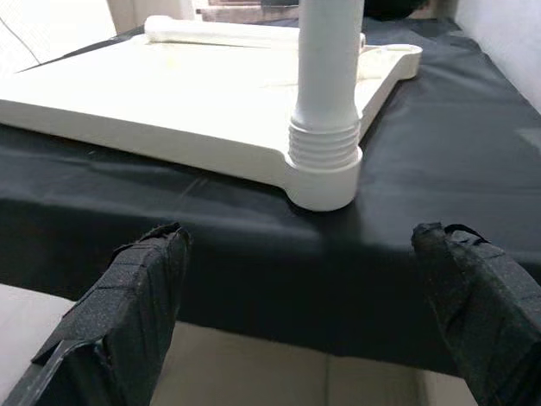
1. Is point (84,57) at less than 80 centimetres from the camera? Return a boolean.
true
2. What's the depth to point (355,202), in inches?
9.4 inches
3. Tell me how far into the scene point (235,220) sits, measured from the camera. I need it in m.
0.225 metres
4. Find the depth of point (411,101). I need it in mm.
380 millimetres
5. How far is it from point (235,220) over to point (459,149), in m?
0.202 metres
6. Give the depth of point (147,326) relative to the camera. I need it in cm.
7.4 centimetres
